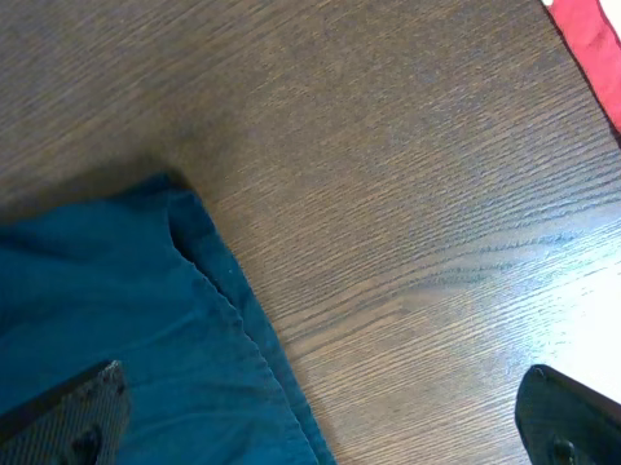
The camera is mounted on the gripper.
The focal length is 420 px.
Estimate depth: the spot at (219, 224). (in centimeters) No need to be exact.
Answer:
25
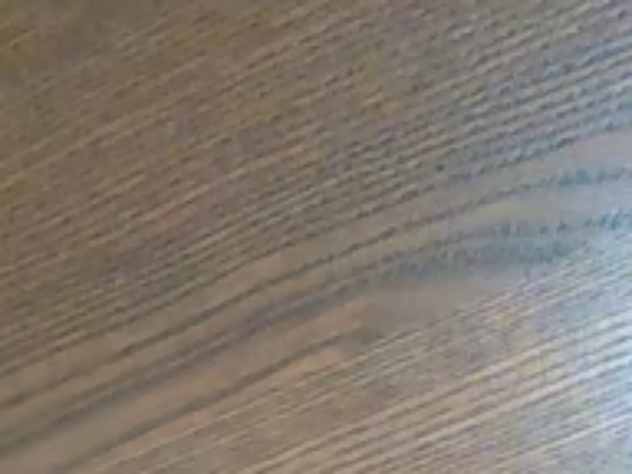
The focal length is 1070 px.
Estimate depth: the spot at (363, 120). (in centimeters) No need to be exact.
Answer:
24
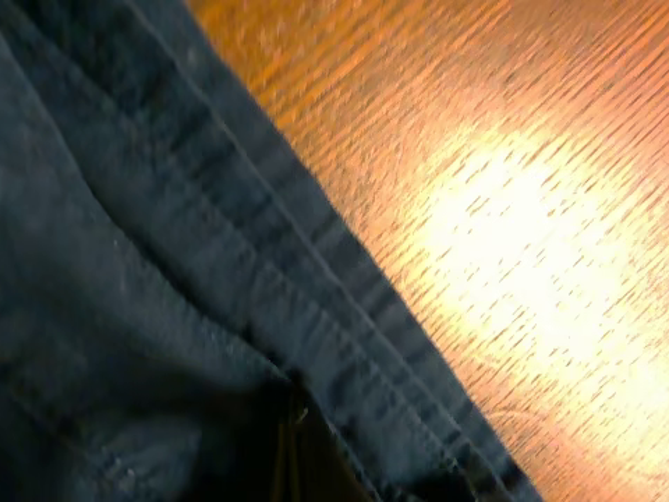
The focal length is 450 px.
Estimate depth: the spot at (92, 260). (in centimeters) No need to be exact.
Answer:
9
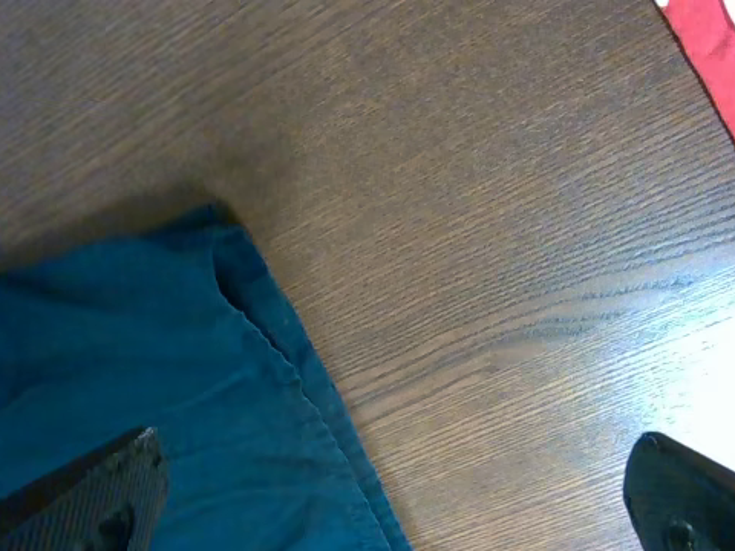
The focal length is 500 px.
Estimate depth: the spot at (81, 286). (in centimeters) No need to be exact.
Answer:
27
